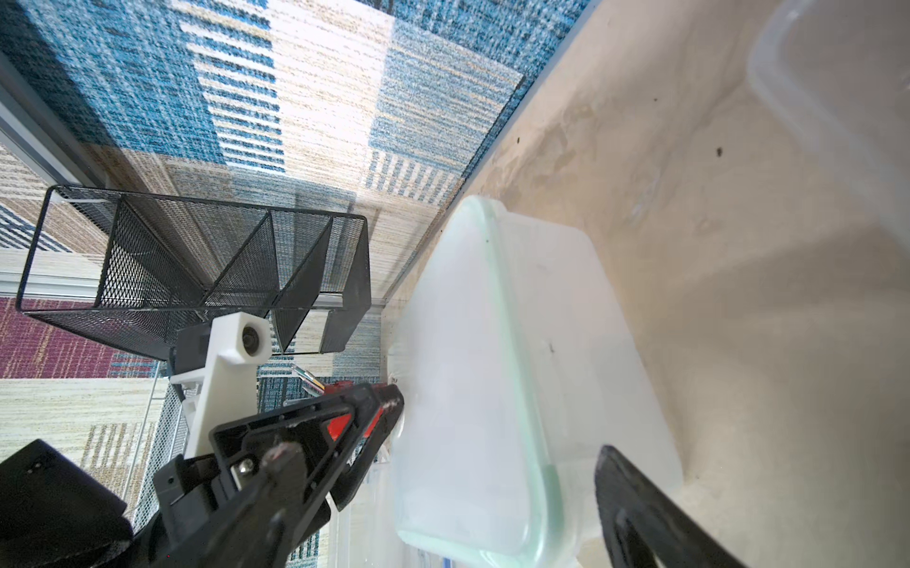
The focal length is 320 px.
The left/right displacement of the translucent rectangular plastic tub @ (516, 369) relative to the tool tip is 23 millimetres to the right.
The approach depth from the fingertips to the translucent rectangular plastic tub @ (516, 369) is about 28 millimetres.
For the arm to point straight at the translucent rectangular plastic tub @ (516, 369), its up/down shift in the gripper's own frame is 10 millimetres up.
